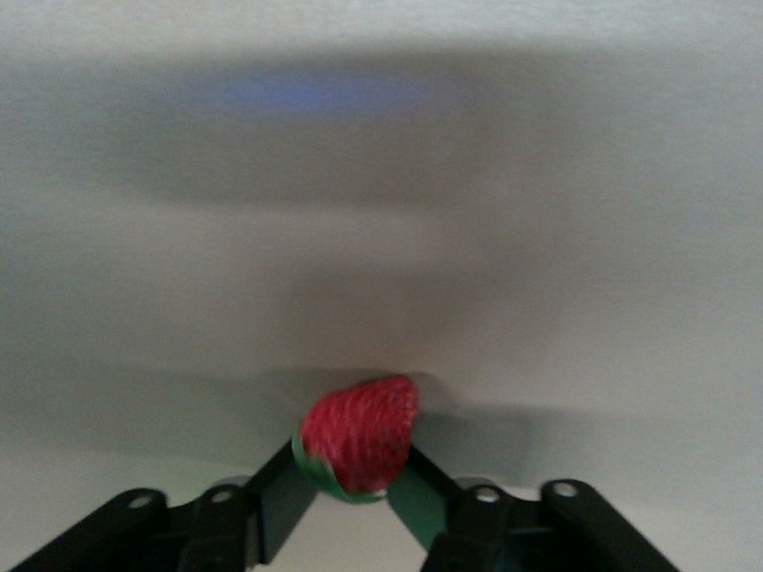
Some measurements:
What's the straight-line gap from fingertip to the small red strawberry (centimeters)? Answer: ~4.9 cm
